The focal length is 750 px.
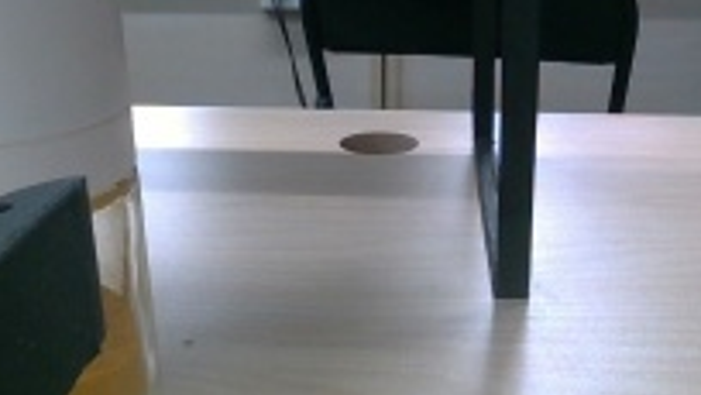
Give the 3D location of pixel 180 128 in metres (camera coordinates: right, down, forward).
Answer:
(-0.127, -0.052, 0.565)

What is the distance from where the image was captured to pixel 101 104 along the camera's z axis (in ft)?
0.583

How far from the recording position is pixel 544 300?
1.015ft

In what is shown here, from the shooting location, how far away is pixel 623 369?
26.3cm

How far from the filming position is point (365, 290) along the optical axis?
1.054ft

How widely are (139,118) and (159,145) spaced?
0.078m

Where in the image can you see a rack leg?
(513,87)

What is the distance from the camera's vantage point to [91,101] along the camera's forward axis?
0.174 metres

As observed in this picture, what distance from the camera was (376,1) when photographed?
996 millimetres

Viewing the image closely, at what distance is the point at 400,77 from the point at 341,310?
4.346 ft

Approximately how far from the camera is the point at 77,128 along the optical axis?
0.172 m

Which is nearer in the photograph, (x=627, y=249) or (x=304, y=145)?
(x=627, y=249)

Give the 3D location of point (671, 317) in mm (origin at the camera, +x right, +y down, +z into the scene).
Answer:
(128, 48, 295)

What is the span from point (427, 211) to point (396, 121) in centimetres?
18.5

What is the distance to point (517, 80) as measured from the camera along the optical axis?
28.0 cm

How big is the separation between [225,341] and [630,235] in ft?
0.678

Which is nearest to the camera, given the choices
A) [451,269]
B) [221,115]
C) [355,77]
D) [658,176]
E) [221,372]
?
[221,372]

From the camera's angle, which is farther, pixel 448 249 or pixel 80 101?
pixel 448 249
